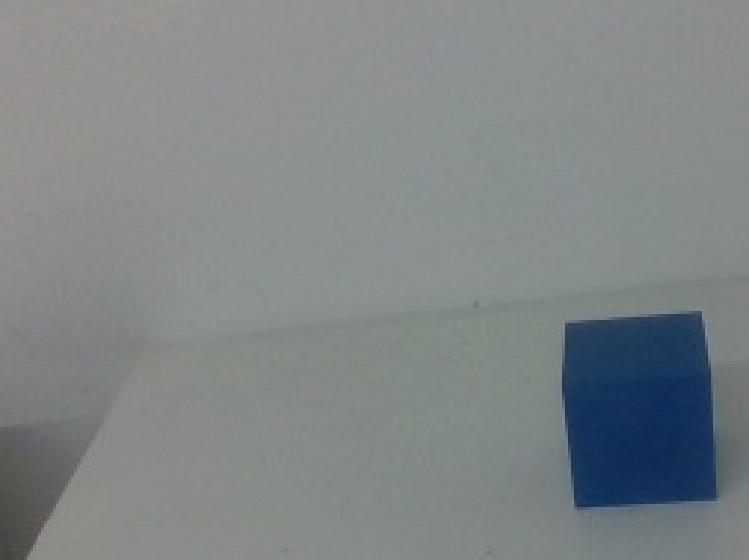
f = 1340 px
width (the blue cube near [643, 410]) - 4.9 centimetres
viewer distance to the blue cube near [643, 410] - 45.5 centimetres
